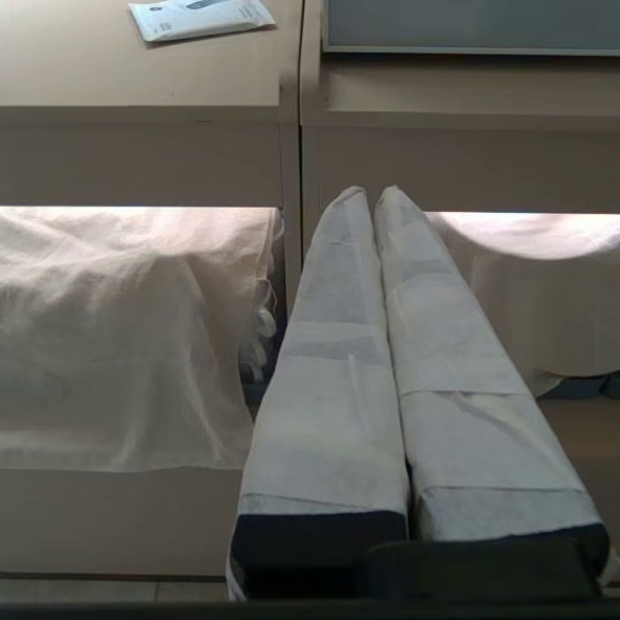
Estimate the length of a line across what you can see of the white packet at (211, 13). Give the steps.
Physical size ≈ 11.9 cm
Edge pixels: (138, 24), (265, 6)
Size in the image = √((265 - 138)² + (24 - 6)²) = 128 px
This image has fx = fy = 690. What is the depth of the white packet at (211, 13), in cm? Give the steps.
Depth = focal length × physical size / size in the image = 690 × 11.9 / 128 = 64.1 cm
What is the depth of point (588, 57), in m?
0.590
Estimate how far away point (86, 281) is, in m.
0.823
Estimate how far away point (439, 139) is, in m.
0.539
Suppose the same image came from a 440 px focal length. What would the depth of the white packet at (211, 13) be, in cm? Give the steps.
Depth = focal length × physical size / size in the image = 440 × 11.9 / 128 = 40.9 cm
